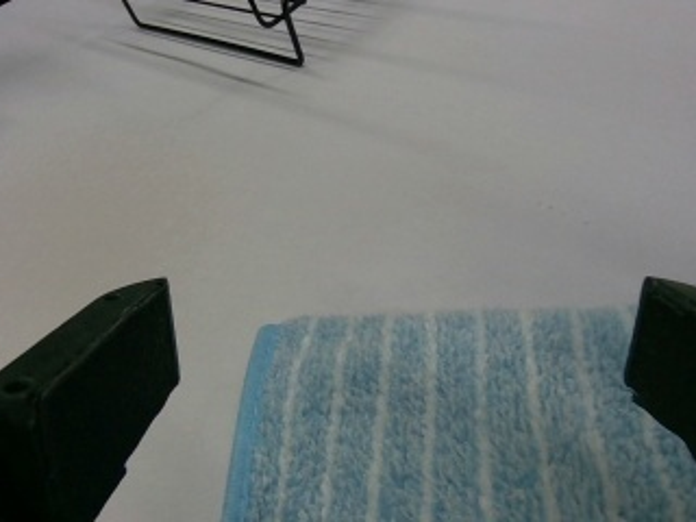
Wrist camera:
[INFO] the point at (90, 242) depth: 23.8 centimeters
[INFO] the point at (129, 214) depth: 24.7 centimeters
[INFO] the point at (483, 233) depth: 18.9 centimeters
[INFO] the point at (166, 153) depth: 27.3 centimeters
